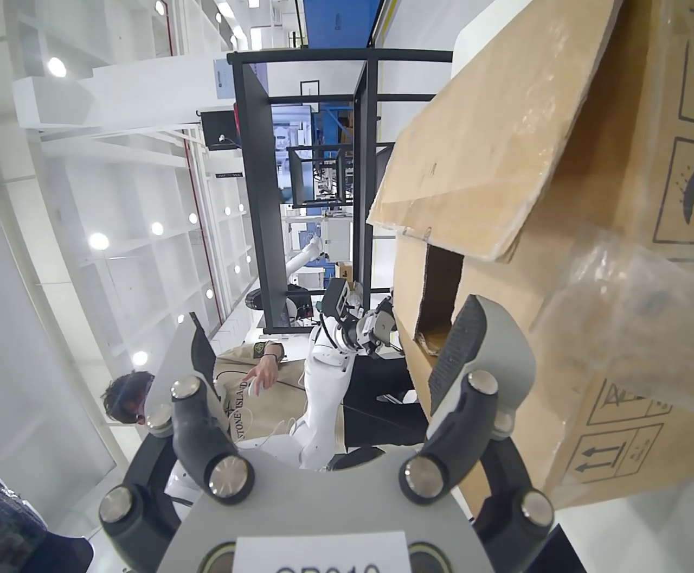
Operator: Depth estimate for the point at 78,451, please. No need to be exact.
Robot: 2743 mm
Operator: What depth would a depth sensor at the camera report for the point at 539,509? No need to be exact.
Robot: 61 mm
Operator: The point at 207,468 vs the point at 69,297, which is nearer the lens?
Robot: The point at 207,468
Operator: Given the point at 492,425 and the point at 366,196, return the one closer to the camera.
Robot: The point at 492,425
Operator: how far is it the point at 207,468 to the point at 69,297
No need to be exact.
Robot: 4067 mm
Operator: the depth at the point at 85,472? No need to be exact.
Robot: 2774 mm
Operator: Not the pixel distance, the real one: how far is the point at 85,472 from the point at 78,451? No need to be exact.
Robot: 278 mm
